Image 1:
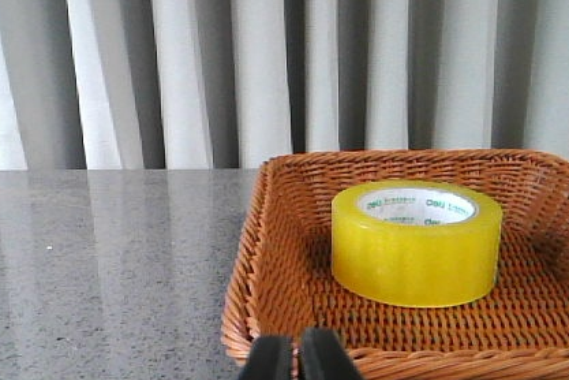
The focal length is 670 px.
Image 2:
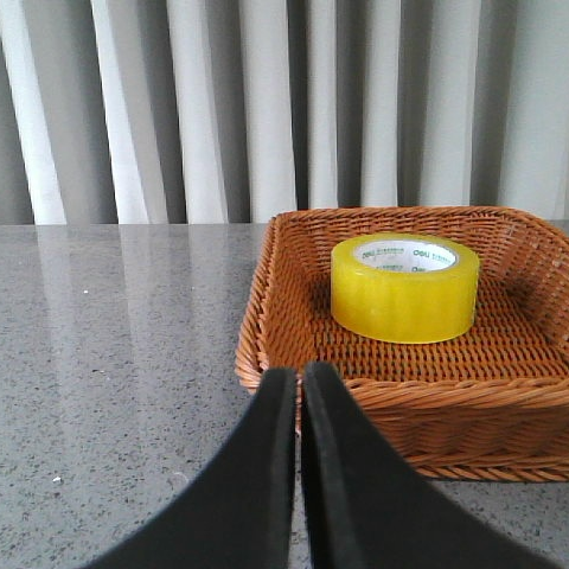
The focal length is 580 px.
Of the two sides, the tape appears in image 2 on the right.
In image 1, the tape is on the right.
